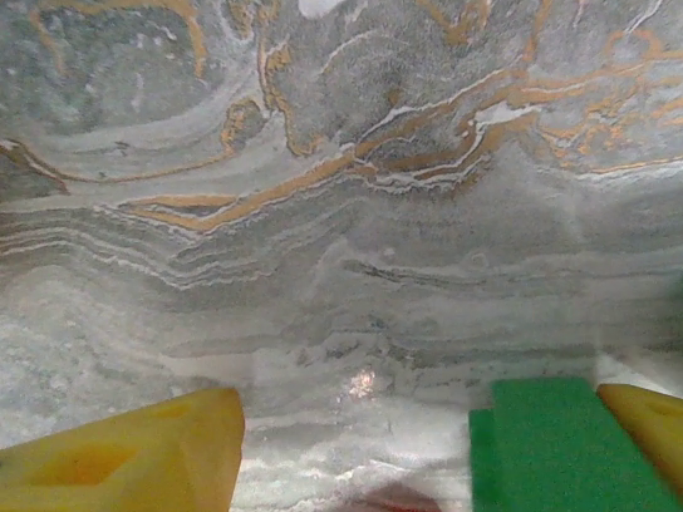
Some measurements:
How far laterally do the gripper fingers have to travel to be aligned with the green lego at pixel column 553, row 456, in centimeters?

2.0 cm right

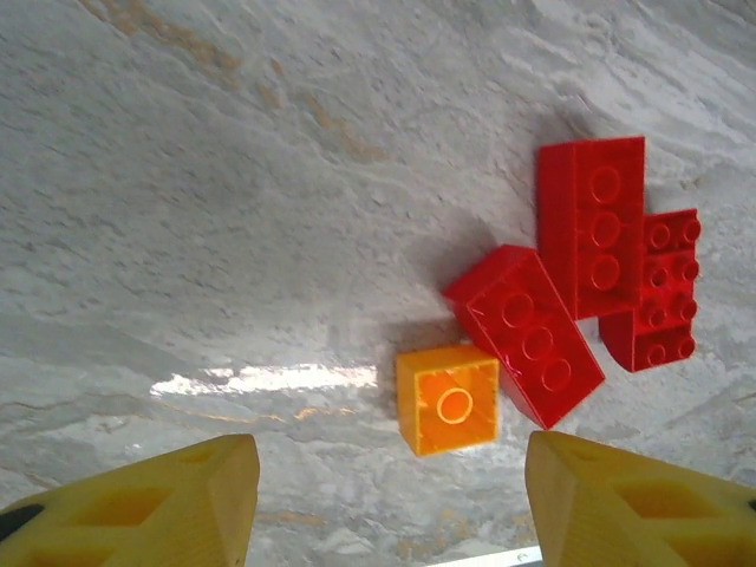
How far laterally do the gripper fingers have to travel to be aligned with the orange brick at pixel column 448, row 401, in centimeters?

2.1 cm right

